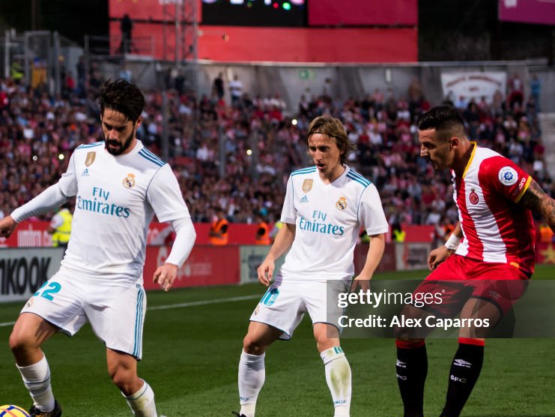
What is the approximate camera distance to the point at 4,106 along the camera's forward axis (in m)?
33.0

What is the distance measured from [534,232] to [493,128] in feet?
143

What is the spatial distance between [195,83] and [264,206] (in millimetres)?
6276

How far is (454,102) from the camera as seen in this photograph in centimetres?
5407

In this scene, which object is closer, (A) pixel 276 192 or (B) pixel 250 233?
(B) pixel 250 233

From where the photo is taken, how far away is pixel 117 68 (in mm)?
47004

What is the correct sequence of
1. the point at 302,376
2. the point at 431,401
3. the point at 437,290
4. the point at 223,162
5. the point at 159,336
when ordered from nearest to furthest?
the point at 437,290 < the point at 431,401 < the point at 302,376 < the point at 159,336 < the point at 223,162

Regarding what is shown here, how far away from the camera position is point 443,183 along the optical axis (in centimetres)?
4710

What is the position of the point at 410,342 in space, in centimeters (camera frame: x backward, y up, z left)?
(-713, -86, -85)

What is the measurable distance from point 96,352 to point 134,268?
7.03 metres

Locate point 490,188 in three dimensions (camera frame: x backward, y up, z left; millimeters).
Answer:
(-6879, 122, -1315)

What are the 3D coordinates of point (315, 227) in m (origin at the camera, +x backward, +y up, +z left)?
(-7.91, -0.14, -0.27)

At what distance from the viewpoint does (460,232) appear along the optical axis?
7466 mm

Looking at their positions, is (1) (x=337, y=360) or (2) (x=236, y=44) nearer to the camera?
(1) (x=337, y=360)

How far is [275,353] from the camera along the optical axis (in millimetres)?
13808

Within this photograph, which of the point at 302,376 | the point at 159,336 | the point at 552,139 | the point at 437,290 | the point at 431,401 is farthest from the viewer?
the point at 552,139

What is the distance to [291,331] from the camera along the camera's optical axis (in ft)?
26.0

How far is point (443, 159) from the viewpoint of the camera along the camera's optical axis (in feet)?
23.1

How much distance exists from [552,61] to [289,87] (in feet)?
43.8

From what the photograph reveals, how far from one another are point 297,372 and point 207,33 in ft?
141

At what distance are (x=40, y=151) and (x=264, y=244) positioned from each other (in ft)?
23.7

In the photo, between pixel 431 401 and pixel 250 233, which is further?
pixel 250 233

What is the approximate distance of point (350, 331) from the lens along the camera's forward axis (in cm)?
873
